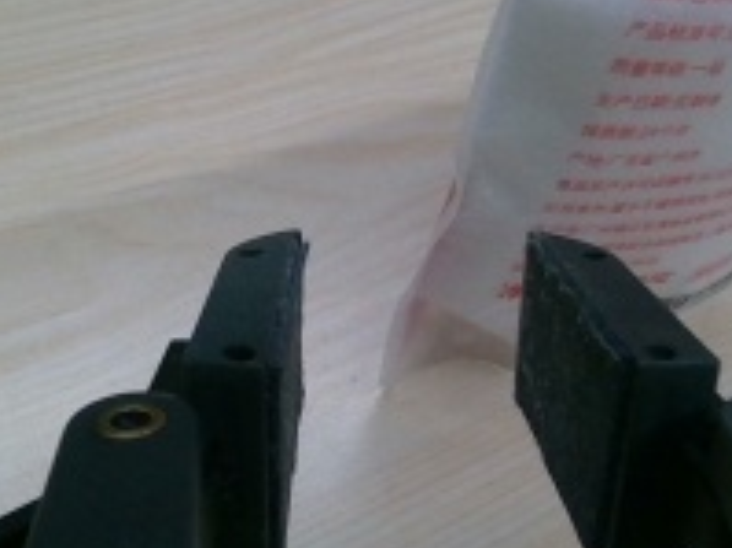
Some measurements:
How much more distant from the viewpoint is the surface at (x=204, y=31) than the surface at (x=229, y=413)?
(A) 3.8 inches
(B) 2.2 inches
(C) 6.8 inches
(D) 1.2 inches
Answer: C
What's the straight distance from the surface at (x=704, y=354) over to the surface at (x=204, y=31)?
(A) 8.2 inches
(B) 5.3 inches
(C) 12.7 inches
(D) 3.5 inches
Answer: A
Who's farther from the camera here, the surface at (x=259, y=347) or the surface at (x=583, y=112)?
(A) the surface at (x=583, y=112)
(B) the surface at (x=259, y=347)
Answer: A
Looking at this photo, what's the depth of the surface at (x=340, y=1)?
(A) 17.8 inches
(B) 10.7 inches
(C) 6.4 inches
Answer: B
